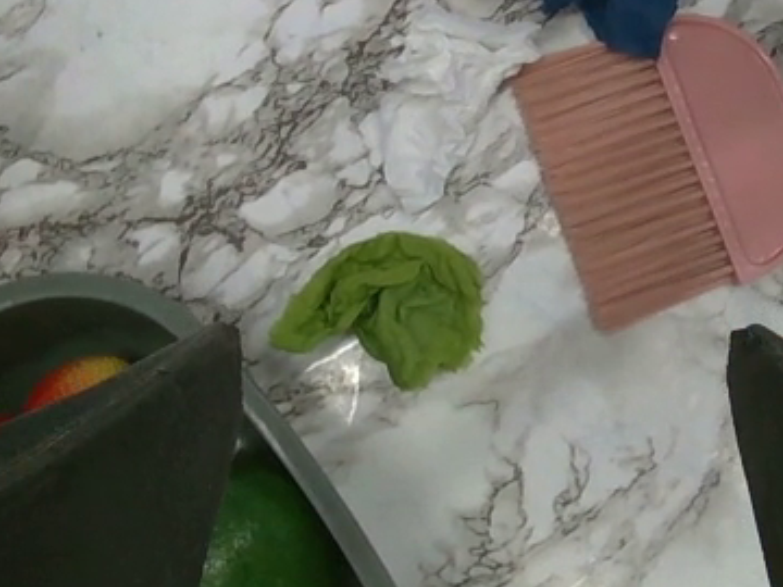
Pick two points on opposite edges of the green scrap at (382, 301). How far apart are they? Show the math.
Physical size ≈ 6.9 cm
Opposite edges: (311, 278), (478, 332)
Size in the image = sqrt((478 - 311)^2 + (332 - 278)^2) = 176 px
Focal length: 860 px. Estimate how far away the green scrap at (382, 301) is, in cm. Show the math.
Depth = focal length * physical size / size in the image = 860 * 6.9 / 176 = 33.7 cm
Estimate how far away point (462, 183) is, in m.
0.359
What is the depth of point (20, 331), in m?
0.292
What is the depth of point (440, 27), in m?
0.352
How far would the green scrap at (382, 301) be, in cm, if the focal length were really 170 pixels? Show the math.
Depth = focal length * physical size / size in the image = 170 * 6.9 / 176 = 6.7 cm
